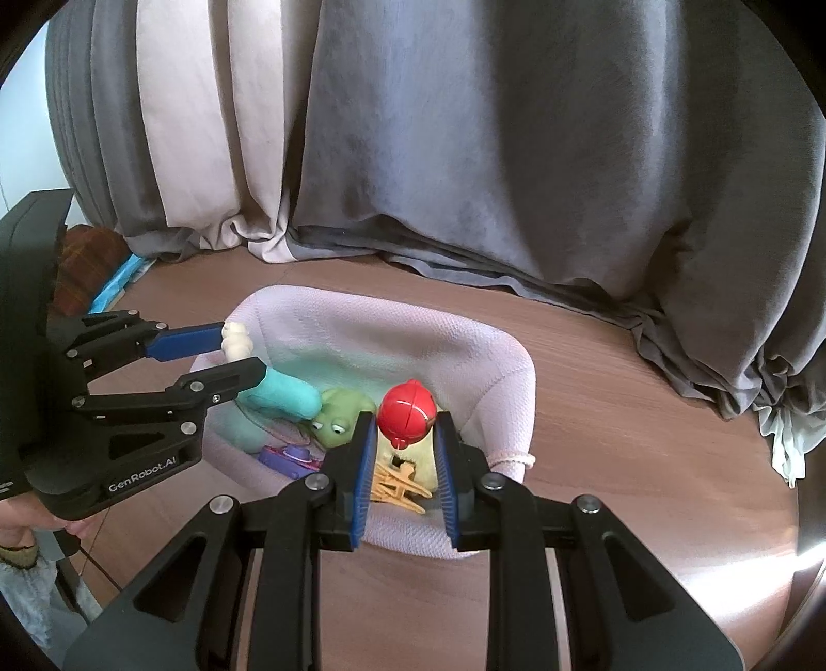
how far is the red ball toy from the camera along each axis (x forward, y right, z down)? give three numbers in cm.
(11.3, 0.1, 2.9)
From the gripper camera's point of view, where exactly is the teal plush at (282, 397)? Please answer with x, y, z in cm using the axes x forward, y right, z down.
(20.5, -8.4, 4.2)
